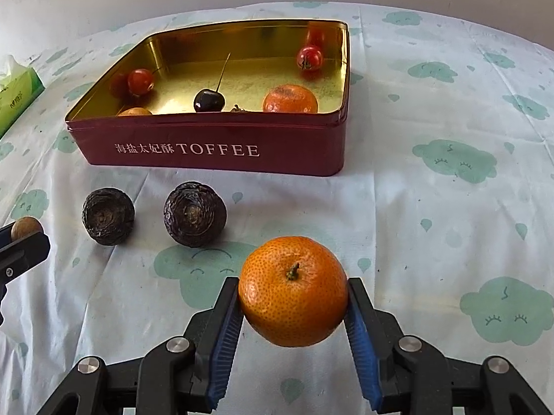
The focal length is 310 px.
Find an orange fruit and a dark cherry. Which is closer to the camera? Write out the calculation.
Orange fruit: at (292, 282), depth ≈ 9.8 cm
Dark cherry: at (209, 100), depth ≈ 24.4 cm
Comparison: 9.8 < 24.4
Closer to the camera: orange fruit
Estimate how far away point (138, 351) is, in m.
0.14
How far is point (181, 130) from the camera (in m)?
0.19
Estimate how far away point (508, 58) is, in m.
0.33
